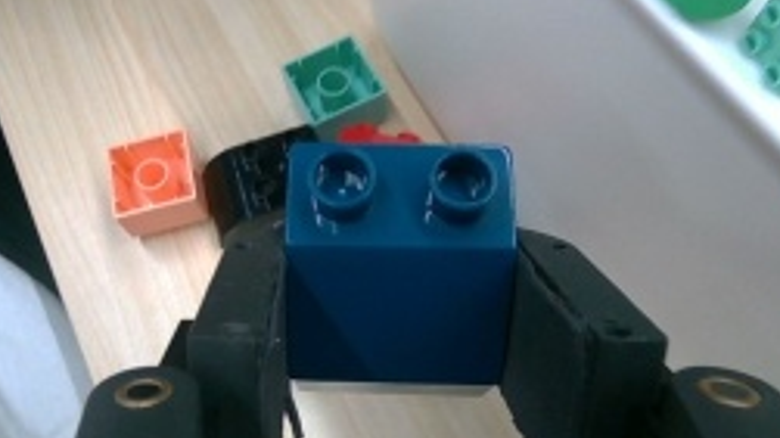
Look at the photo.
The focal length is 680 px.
depth of the teal-blue brick located at [396, 209]	9.7 centimetres
the teal-blue brick located at [396, 209] grasp width	3.2 centimetres
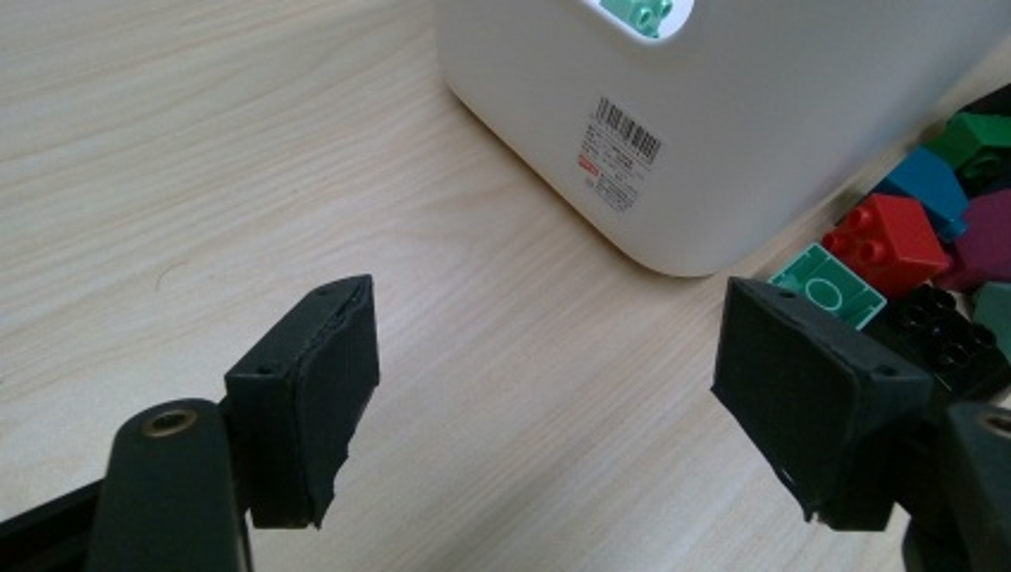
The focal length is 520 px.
depth of the label located at [618, 151]	16.4 centimetres
the label located at [618, 151] grasp width	2.6 centimetres
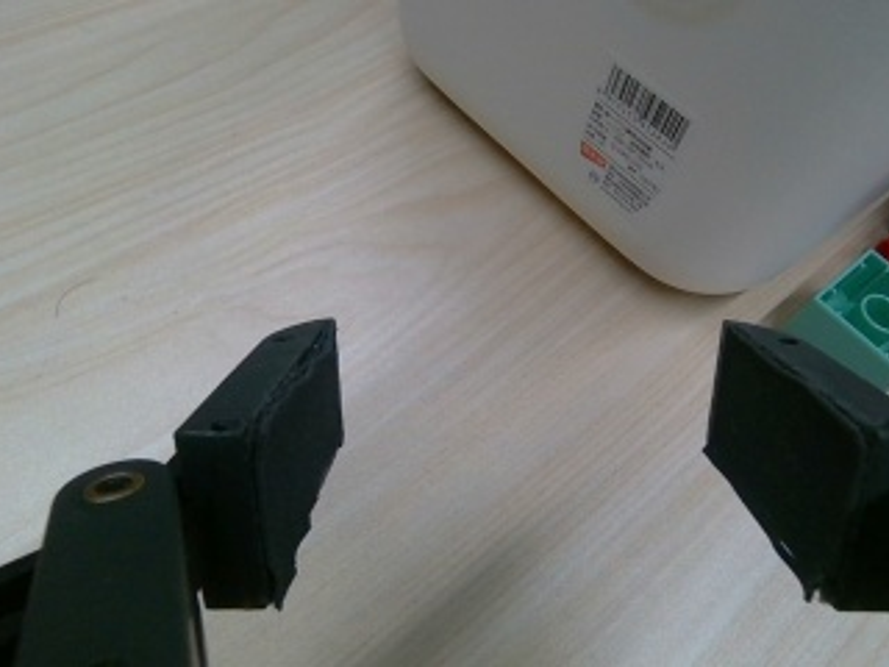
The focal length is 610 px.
depth of the teal brick located at [876, 323]	16.8 centimetres
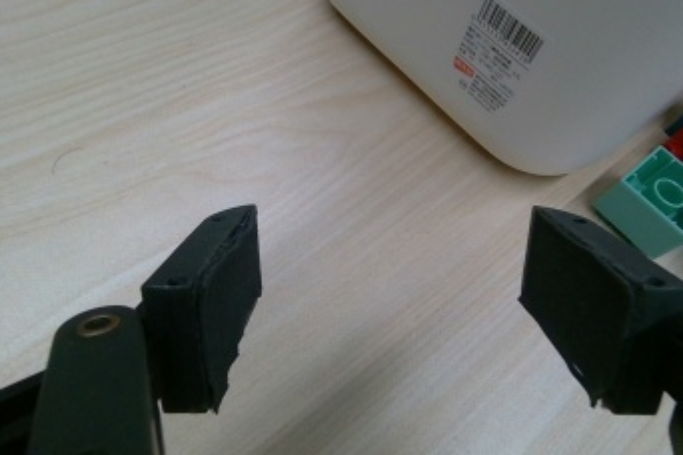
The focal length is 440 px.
depth of the white sticker located at [502, 46]	14.3 centimetres
